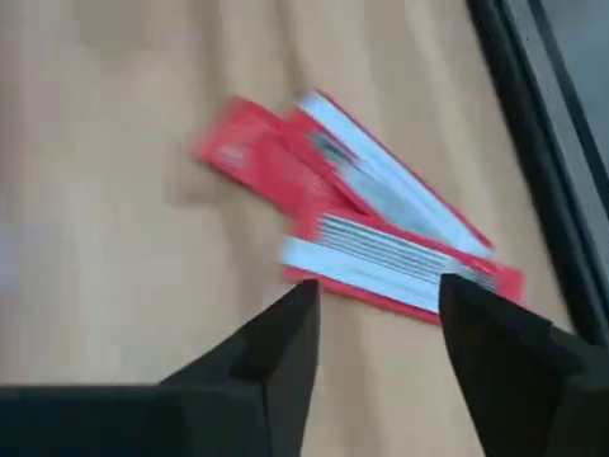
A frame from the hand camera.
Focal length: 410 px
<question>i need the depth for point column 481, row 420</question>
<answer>roughly 7.8 centimeters</answer>
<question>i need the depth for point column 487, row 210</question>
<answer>roughly 26.5 centimeters</answer>
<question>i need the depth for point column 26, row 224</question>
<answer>roughly 21.5 centimeters</answer>
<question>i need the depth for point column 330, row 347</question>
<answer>roughly 22.2 centimeters</answer>
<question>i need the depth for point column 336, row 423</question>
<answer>roughly 21.1 centimeters</answer>
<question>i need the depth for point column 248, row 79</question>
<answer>roughly 26.1 centimeters</answer>
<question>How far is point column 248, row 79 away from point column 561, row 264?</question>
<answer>roughly 23.9 centimeters</answer>
